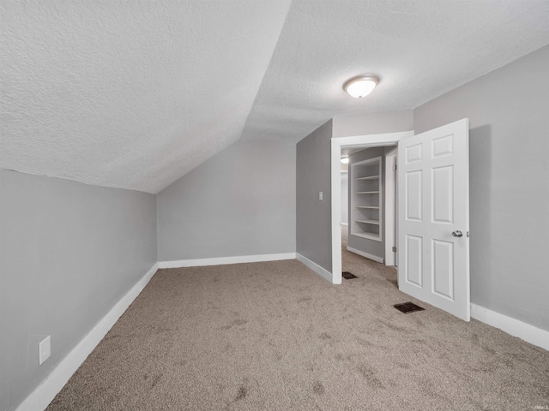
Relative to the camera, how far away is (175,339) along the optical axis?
6.28 feet

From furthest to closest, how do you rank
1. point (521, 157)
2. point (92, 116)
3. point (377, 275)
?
point (377, 275)
point (521, 157)
point (92, 116)

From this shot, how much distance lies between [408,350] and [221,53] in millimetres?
2431

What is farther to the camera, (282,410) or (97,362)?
(97,362)

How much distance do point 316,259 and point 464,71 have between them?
9.28ft

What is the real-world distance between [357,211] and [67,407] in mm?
5263

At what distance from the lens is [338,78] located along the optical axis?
2.15 m

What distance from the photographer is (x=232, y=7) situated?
1.13 meters

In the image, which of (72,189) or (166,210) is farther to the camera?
(166,210)

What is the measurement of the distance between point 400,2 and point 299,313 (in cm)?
250

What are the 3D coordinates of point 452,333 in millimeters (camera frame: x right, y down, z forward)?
(1500, 1080, 1980)

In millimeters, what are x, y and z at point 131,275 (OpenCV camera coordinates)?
(-1641, 803, 2701)

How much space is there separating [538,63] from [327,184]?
2.14 metres

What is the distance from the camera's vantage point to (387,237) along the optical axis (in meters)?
4.19

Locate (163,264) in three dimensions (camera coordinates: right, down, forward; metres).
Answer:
(-1.90, 1.00, 4.01)

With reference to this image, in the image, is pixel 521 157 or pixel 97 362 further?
pixel 521 157

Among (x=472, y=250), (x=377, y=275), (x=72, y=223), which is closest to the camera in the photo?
(x=72, y=223)

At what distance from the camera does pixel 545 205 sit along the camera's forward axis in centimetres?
178

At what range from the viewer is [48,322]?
4.35 feet

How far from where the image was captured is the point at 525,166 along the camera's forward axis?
1887 mm

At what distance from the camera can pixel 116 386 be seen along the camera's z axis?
1.41 m

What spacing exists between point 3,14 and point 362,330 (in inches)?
101

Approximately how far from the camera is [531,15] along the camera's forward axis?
4.77ft
